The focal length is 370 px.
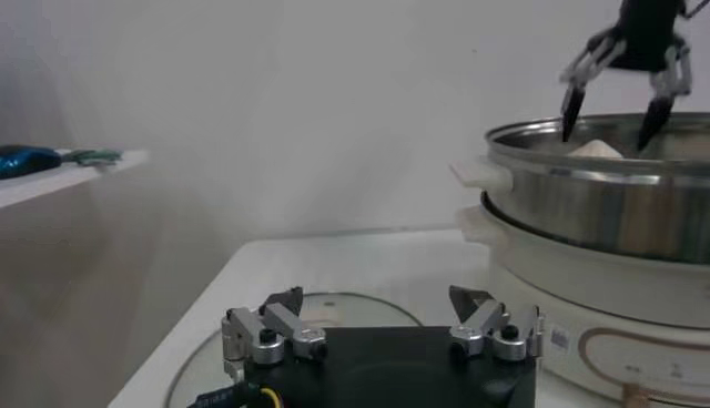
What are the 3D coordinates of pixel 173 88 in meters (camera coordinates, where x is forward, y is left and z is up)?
(0.682, 0.340, 0.228)

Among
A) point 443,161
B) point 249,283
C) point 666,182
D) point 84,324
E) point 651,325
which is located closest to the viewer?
point 666,182

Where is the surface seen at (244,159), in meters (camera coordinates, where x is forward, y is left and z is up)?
(0.717, 0.217, 0.100)

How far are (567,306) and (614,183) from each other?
114 millimetres

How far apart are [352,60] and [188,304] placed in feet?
2.085

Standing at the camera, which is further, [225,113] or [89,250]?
[89,250]

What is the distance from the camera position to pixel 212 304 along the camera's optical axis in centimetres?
55.1

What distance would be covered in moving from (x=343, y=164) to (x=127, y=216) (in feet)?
1.558

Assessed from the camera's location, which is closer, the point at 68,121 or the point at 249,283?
the point at 249,283

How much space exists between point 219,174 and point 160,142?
0.128 m

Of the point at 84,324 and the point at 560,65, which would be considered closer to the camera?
the point at 560,65

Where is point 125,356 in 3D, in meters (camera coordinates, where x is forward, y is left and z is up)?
(0.886, 0.560, -0.357)

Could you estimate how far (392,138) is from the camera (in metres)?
0.690

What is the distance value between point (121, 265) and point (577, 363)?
0.865 meters

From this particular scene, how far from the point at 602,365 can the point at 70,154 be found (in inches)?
28.16

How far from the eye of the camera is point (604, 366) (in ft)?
0.990

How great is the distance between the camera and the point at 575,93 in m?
0.413

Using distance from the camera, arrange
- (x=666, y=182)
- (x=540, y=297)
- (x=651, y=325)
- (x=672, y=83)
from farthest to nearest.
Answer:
1. (x=672, y=83)
2. (x=540, y=297)
3. (x=651, y=325)
4. (x=666, y=182)

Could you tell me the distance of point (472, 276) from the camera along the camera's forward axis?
1.806 feet

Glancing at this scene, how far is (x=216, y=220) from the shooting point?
2.494ft

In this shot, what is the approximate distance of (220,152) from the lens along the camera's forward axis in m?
0.715

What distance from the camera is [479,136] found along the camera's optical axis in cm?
68.2

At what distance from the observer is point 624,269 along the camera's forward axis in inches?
10.85
